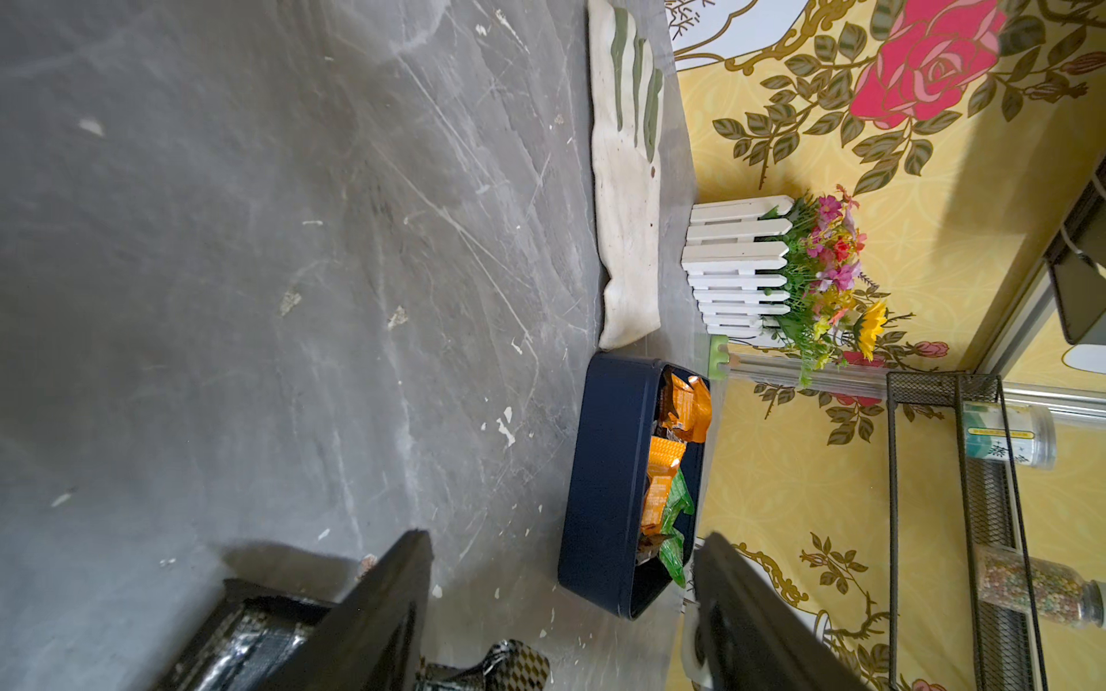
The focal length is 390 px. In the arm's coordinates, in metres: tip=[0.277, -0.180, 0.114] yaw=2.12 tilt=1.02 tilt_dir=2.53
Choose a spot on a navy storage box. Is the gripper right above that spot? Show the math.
Navy storage box: at (597, 572)
Going straight down, the gripper lands at: (332, 450)
Gap right in the image ≈ 0.162 m
Gap up in the image ≈ -0.136 m
Image right, in the arm's axes = (cos(yaw), sin(yaw)) = (cos(2.12), sin(2.12)) = (-0.522, 0.853)
Image up, in the arm's axes = (-sin(yaw), cos(yaw)) = (-0.853, -0.522)
Move = gap right · image right + gap up · image up = 0.162 · (-0.522, 0.853) + (-0.136) · (-0.853, -0.522) = (0.031, 0.209) m
New position = tip + move = (0.277, -0.180) + (0.031, 0.209) = (0.308, 0.029) m
Length of the move = √(0.031² + 0.209²) = 0.211 m
Lined up (within 0.02 m)? 0.211 ≥ 0.02, so no
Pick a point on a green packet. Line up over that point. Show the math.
Green packet: at (681, 505)
Going straight down, the gripper lands at: (332, 450)
Gap right in the image ≈ 0.289 m
Gap up in the image ≈ -0.139 m
Image right, in the arm's axes = (cos(yaw), sin(yaw)) = (cos(2.12), sin(2.12)) = (-0.522, 0.853)
Image up, in the arm's axes = (-sin(yaw), cos(yaw)) = (-0.853, -0.522)
Move = gap right · image right + gap up · image up = 0.289 · (-0.522, 0.853) + (-0.139) · (-0.853, -0.522) = (-0.032, 0.319) m
New position = tip + move = (0.277, -0.180) + (-0.032, 0.319) = (0.245, 0.139) m
Length of the move = √((-0.032)² + 0.319²) = 0.321 m
Lined up already (within 0.02 m)? 0.321 ≥ 0.02, so no
